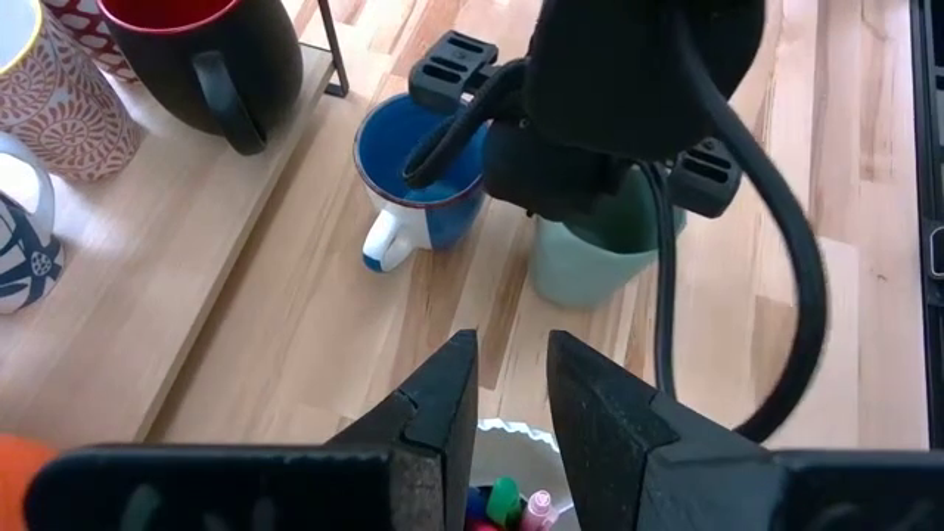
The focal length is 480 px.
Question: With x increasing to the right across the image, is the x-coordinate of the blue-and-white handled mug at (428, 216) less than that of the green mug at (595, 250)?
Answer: yes

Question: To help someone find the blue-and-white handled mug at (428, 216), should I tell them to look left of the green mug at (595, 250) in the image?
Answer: yes

